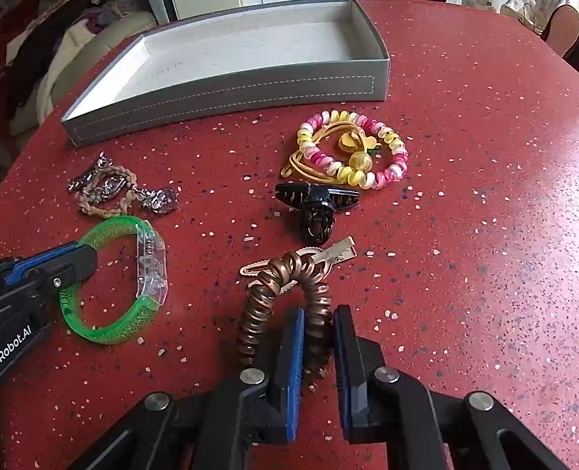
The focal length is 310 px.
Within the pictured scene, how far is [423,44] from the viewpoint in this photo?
0.274 metres

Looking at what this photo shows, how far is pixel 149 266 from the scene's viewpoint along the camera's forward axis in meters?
0.147

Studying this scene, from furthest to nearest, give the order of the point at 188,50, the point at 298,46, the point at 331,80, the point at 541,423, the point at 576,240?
the point at 188,50, the point at 298,46, the point at 331,80, the point at 576,240, the point at 541,423

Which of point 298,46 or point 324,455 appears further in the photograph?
point 298,46

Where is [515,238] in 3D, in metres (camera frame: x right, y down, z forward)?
(0.122, 0.002, 0.137)

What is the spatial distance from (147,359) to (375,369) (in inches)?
4.35

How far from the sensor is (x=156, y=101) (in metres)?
0.211

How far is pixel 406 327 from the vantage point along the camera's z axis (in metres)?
0.124

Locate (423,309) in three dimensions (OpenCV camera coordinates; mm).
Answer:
(59, 33, 127)

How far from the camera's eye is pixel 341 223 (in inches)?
6.21

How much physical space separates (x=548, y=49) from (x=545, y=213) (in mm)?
381

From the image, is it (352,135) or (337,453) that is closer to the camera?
(337,453)

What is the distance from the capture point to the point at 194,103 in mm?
218

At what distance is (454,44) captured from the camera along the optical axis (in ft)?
0.903

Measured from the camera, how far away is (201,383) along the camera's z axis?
12.3 cm

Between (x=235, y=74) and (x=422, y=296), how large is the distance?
184mm

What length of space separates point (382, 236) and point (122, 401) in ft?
0.507
